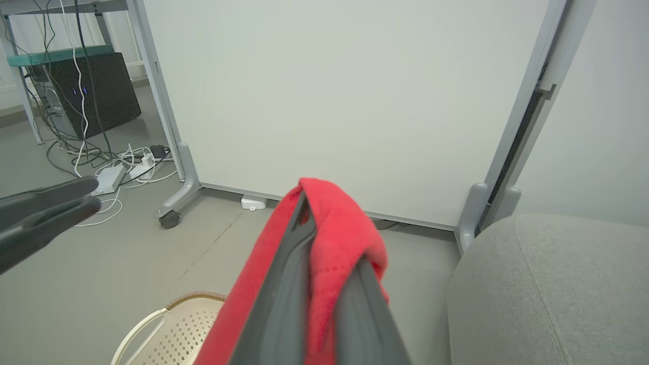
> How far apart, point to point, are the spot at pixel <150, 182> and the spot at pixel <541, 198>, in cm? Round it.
142 cm.
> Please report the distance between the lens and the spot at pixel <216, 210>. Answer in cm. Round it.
92 cm.
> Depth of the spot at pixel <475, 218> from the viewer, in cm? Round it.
69 cm.
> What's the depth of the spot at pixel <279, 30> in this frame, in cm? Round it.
59 cm.
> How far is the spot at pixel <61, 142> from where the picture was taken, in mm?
1461 mm.
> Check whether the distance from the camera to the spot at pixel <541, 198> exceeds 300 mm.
Yes.
